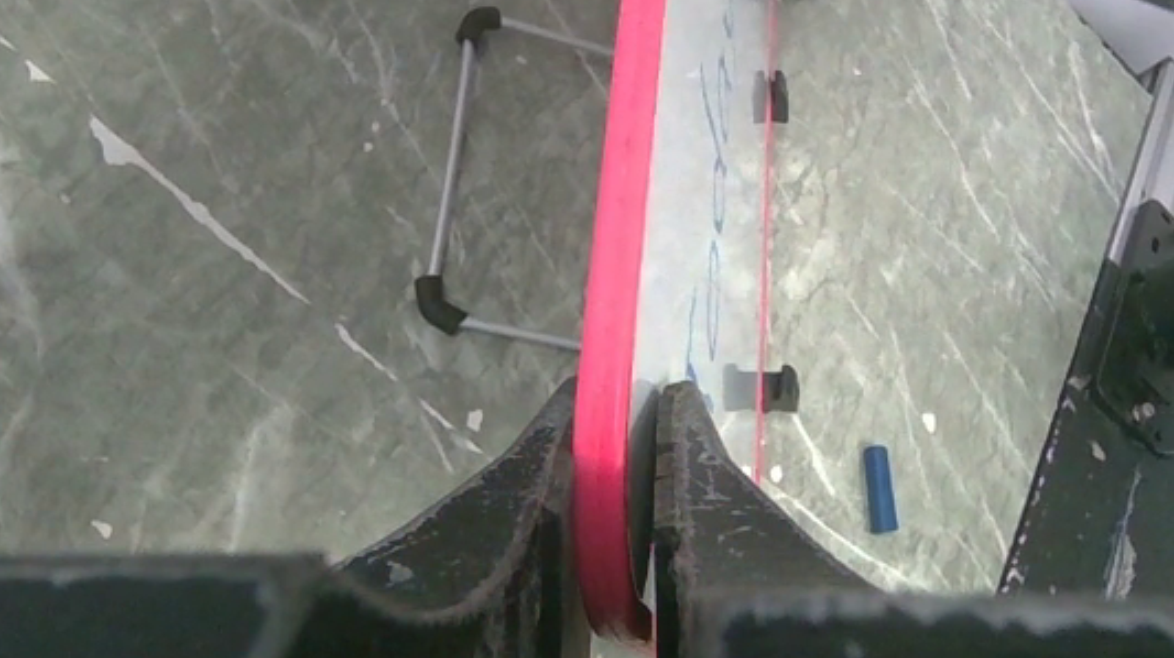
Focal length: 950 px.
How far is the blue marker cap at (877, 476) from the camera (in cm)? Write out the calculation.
True size ≈ 4.0 cm
Edges: (874, 445), (884, 530)
Apparent size = √((884 − 874)² + (530 − 445)²) = 86 px
Depth = focal length × true size / apparent size = 950 × 4.0 / 86 = 44.2 cm
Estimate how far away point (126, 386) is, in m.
0.31
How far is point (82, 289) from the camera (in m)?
0.31
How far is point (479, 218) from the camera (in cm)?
40.1
